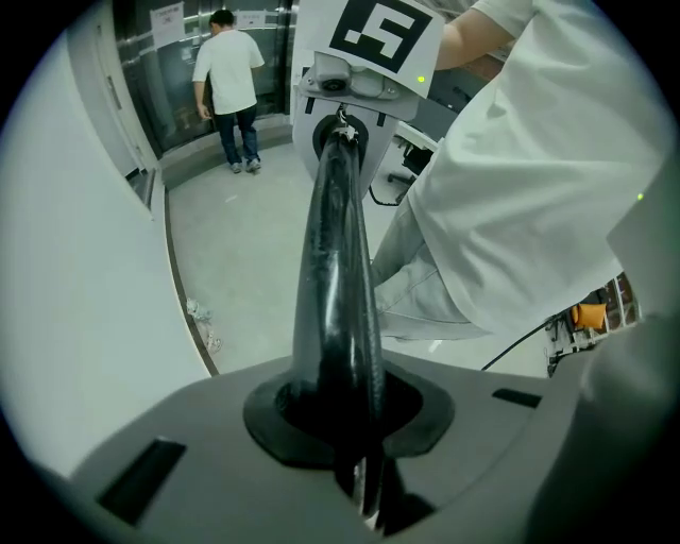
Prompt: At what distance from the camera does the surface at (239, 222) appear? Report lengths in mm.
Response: 1157 mm.

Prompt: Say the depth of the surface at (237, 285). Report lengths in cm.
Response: 95.3 cm.

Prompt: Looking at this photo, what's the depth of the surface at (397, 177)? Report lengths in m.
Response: 1.676 m.

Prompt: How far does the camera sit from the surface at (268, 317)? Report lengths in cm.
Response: 91.2 cm.

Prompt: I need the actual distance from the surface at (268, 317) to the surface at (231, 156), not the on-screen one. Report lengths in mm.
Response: 1665 mm.

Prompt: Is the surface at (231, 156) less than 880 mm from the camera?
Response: Nope.

